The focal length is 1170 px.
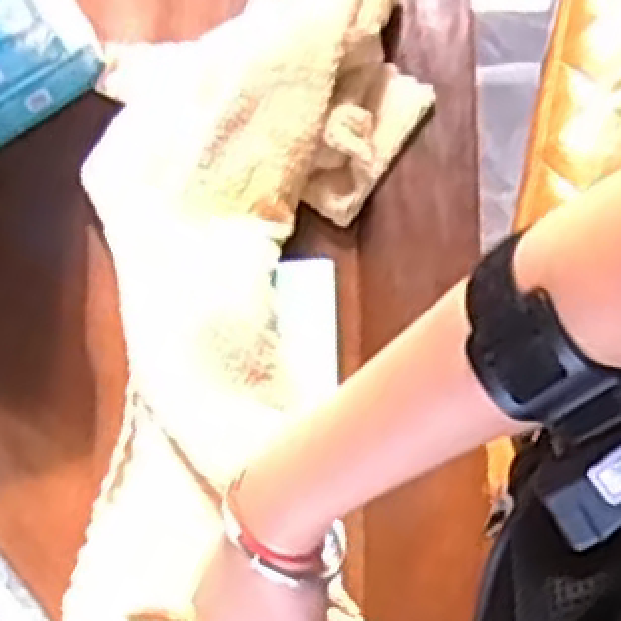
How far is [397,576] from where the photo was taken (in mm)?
599

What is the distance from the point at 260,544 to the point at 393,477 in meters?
0.064

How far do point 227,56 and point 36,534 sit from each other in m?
0.287

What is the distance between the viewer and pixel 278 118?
645mm

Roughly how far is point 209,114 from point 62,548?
0.831 feet

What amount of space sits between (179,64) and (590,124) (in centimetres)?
39.2

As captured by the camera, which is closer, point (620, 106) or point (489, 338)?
point (489, 338)

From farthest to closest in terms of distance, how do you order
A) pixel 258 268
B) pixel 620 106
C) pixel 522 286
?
pixel 620 106, pixel 258 268, pixel 522 286

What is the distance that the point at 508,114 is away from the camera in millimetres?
1466

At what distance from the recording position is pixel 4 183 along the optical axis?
2.315 feet

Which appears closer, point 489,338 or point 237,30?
point 489,338

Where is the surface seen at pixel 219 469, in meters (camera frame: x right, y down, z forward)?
(-0.045, 0.078, 0.572)

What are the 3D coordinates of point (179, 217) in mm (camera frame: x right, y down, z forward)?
(-70, -49, 636)

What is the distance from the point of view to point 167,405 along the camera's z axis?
585 mm

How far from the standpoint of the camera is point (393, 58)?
0.696 meters

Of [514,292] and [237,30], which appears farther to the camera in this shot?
[237,30]

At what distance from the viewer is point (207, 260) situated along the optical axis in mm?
610

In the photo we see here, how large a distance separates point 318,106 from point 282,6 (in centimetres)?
8.0

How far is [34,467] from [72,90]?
0.726 feet

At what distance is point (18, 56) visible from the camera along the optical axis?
2.167 ft

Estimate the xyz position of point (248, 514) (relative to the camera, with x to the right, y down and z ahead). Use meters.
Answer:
(-0.025, 0.082, 0.465)

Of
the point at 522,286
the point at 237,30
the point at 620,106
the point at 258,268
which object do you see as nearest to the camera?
the point at 522,286

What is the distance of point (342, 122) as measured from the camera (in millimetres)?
653
